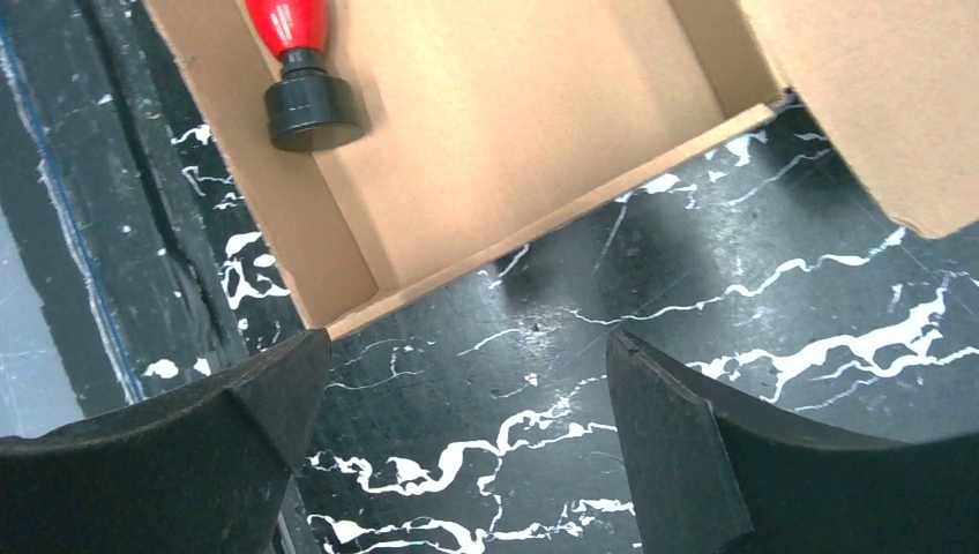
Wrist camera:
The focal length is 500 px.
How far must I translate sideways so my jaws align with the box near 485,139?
0.7 cm right
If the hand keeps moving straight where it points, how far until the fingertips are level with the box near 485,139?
Roughly 11.4 cm
